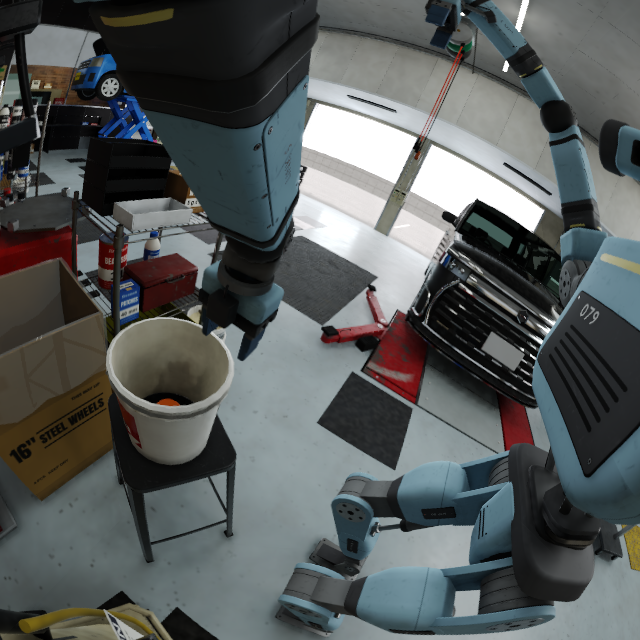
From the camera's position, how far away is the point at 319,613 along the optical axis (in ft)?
1.307

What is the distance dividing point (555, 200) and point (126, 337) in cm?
771.5

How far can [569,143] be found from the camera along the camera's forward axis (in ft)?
1.287

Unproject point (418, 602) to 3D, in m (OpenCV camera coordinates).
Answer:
(0.170, 0.487, 0.312)

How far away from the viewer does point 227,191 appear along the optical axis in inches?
6.02

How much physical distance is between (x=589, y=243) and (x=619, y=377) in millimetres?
377

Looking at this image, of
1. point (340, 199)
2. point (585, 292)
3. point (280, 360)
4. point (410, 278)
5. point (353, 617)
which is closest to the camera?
point (585, 292)

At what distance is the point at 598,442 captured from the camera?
0.601 ft

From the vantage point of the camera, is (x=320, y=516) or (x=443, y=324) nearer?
(x=320, y=516)

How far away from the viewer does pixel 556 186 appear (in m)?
4.006

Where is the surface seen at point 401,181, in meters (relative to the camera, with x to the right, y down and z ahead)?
(2.287, -3.886, 7.330)

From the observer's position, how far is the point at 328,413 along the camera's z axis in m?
1.711

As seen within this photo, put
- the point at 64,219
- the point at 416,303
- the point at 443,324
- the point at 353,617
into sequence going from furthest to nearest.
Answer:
the point at 416,303 > the point at 443,324 > the point at 64,219 > the point at 353,617

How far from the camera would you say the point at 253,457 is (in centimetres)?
127.7

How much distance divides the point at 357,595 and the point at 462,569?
0.690 ft

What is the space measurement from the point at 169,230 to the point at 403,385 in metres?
2.976

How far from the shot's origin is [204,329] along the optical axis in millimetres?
395

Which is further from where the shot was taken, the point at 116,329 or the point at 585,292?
the point at 116,329

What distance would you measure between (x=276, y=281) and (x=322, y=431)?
1.731 metres

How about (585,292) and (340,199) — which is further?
(340,199)

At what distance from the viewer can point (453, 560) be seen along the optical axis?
41.77 inches

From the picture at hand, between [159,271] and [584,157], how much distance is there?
1322mm

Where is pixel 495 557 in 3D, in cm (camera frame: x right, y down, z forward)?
(32.4, 43.9, 34.0)
